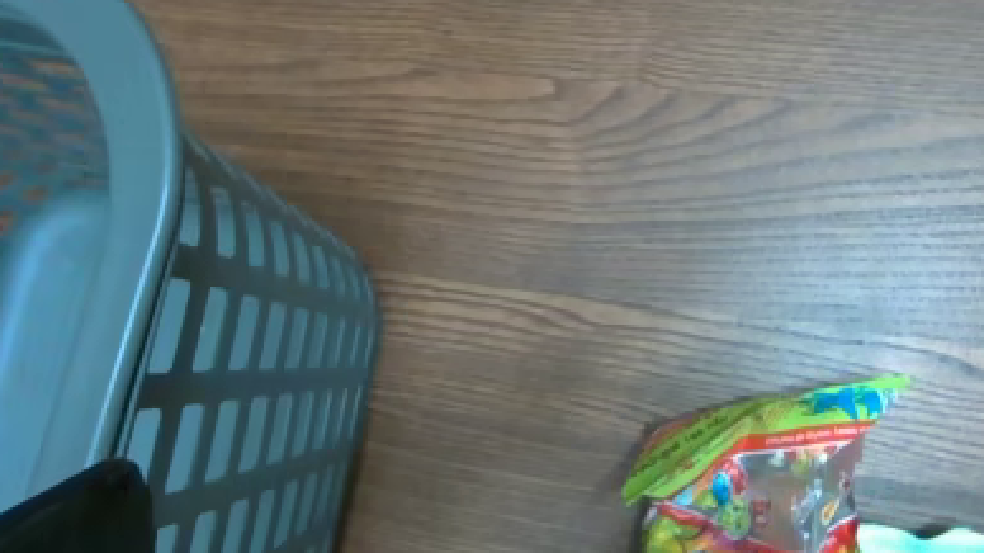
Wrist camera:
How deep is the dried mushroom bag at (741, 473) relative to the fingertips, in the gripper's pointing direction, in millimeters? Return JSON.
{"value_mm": 222}
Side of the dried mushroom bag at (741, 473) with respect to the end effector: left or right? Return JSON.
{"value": "right"}
